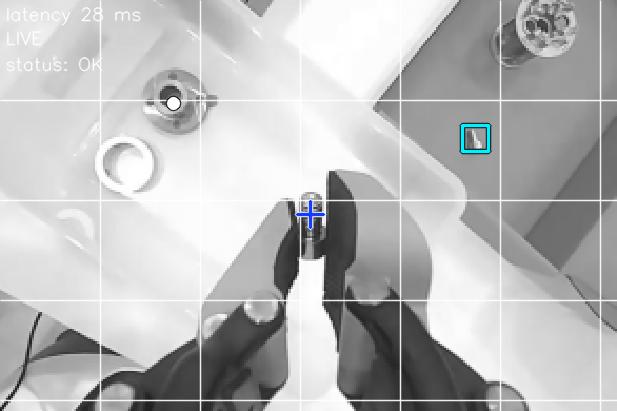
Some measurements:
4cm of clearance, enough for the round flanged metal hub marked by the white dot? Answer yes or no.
No.
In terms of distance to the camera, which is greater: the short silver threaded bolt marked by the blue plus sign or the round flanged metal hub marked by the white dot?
round flanged metal hub
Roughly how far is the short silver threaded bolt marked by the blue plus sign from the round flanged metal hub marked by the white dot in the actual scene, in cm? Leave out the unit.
27.2
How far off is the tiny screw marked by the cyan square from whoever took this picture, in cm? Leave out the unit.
37.7
